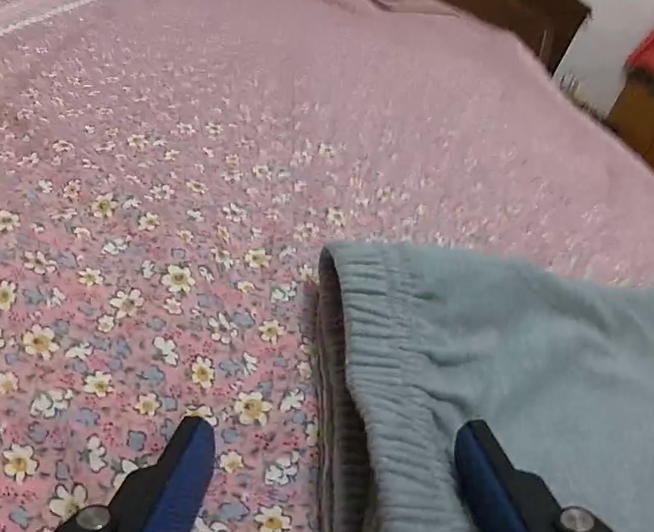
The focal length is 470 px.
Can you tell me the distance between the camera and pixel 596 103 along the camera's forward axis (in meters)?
2.05

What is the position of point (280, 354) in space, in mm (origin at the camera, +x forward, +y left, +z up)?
(172, 17, -33)

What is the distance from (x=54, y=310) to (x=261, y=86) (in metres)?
0.29

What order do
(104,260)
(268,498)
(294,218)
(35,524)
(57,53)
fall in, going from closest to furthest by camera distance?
(35,524)
(268,498)
(104,260)
(294,218)
(57,53)

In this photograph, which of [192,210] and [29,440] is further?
[192,210]

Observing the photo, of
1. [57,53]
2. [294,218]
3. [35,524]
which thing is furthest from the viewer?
[57,53]

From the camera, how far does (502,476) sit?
9.0cm

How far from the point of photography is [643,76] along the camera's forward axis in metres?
1.85

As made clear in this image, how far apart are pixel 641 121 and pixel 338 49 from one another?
2.02 metres

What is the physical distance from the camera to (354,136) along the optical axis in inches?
13.83

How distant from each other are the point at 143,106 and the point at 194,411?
0.752 ft

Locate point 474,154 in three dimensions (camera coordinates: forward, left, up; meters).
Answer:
(0.418, -0.136, 0.106)

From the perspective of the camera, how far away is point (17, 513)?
0.10 m

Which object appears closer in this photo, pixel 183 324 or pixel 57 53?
pixel 183 324

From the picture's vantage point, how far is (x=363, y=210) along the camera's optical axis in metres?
0.27

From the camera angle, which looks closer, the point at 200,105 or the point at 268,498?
the point at 268,498

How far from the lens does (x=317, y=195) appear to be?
0.873ft

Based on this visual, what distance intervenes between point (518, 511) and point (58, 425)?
128mm

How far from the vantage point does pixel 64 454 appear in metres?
0.12

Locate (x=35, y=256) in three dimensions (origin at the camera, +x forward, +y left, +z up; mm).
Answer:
(166, 118, 6)

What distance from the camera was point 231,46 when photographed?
454mm

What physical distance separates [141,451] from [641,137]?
7.923 ft

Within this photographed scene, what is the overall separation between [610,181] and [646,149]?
1.71 metres
